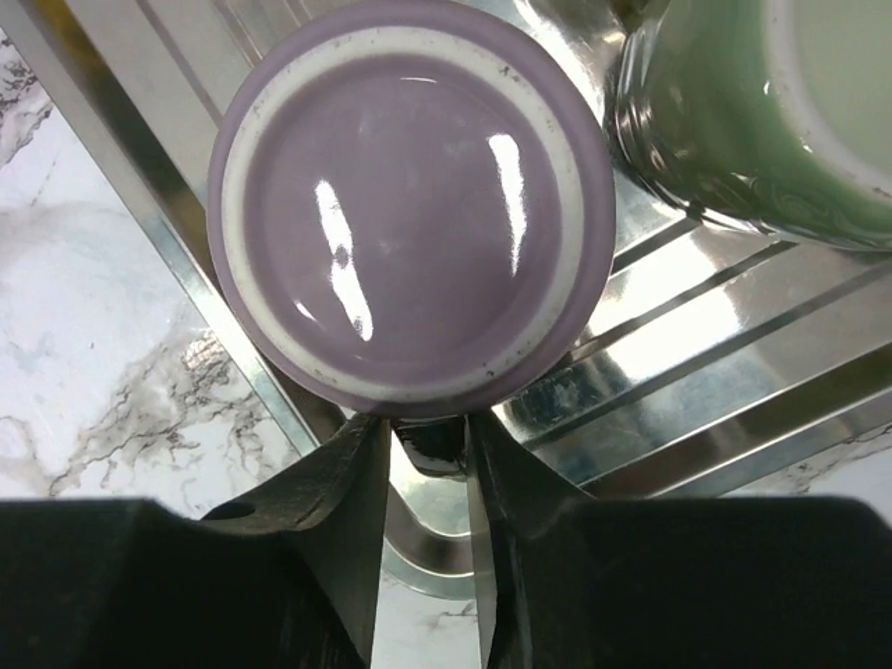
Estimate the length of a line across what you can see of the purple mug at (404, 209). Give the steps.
Real span: about 8.0 cm
Opposite edges: (206, 209), (615, 209)
Apparent span = 615 - 206 = 409 px
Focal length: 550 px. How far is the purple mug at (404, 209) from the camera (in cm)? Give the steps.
Depth = focal length * real span / apparent span = 550 * 8.0 / 409 = 10.8 cm
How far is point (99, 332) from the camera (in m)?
0.219
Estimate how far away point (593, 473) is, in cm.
20.4
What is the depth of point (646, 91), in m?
0.135
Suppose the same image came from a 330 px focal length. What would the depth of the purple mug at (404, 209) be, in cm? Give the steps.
Depth = focal length * real span / apparent span = 330 * 8.0 / 409 = 6.5 cm
